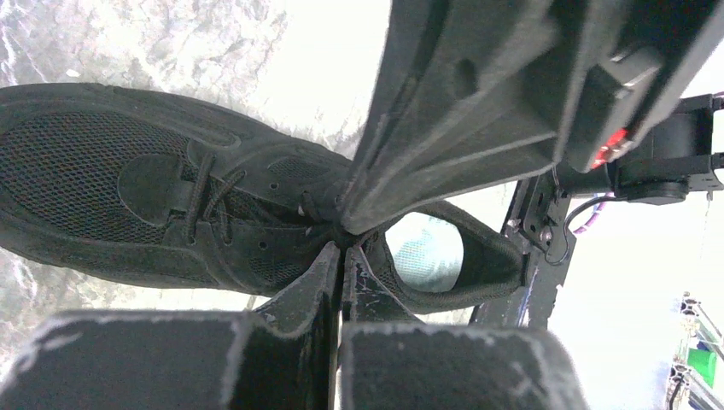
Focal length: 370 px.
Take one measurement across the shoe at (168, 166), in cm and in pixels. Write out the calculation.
True span ≈ 9.3 cm
Edges: (153, 286), (178, 95)
Span in the image = sqrt((178 - 153)^2 + (286 - 95)^2) = 193 px
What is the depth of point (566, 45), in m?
0.077
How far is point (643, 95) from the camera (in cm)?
9.1
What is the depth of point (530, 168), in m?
0.130
